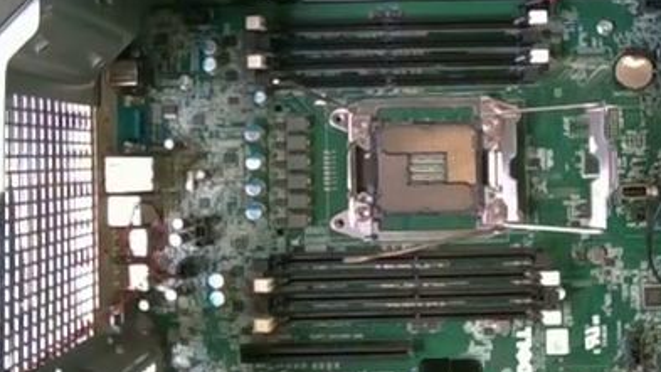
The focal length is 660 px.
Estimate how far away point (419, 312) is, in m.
0.352
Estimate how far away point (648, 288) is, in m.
0.353
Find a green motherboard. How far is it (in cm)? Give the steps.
Pixel: (396, 184)
Edges: (149, 249), (647, 209)
Span in the image = √((647 − 149)² + (249 − 209)²) = 500 px
Physical span ≈ 26.6 cm
Distance from the camera = focal length × physical span ÷ span in the image = 660 × 26.6 ÷ 500 = 35.1 cm
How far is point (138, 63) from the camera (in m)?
0.339
